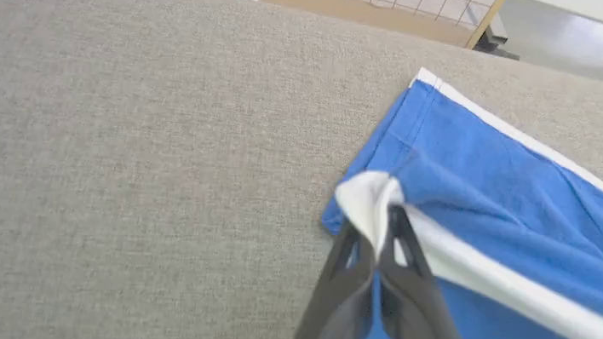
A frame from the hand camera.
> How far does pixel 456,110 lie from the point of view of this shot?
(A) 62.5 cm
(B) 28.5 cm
B
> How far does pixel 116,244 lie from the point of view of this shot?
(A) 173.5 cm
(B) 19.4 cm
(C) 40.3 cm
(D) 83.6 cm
B
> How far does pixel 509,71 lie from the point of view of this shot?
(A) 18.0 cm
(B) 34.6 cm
B
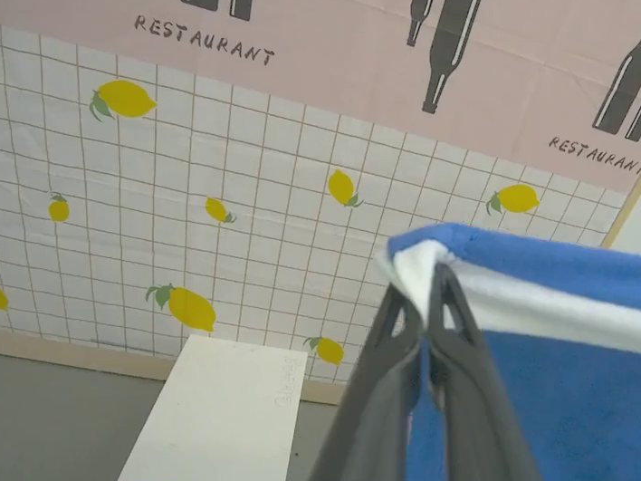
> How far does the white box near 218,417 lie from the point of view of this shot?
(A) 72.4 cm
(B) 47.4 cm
A
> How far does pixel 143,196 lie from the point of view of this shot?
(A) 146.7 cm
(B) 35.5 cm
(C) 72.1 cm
C
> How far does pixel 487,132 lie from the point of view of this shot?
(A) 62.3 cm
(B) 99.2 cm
A
